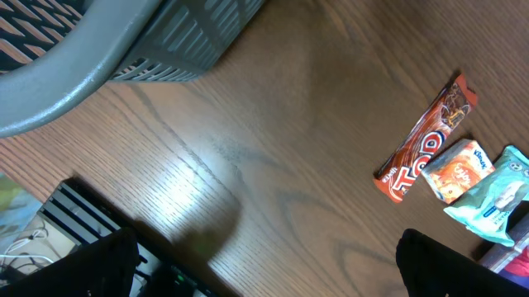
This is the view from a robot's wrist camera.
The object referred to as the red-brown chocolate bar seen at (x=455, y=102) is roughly 7 inches long.
